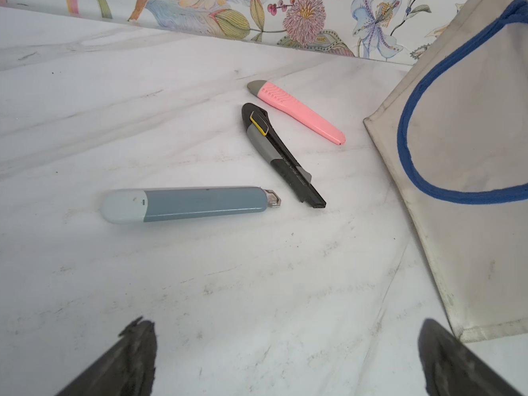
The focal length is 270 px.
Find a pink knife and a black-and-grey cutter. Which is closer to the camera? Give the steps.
Pink knife: pixel (262, 89), depth ≈ 37.6 cm
Black-and-grey cutter: pixel (259, 130), depth ≈ 32.2 cm
Depths: 32.2 < 37.6
Closer to the camera: black-and-grey cutter
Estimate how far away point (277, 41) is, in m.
0.52
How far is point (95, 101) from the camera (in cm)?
28.5
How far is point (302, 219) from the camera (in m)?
0.30
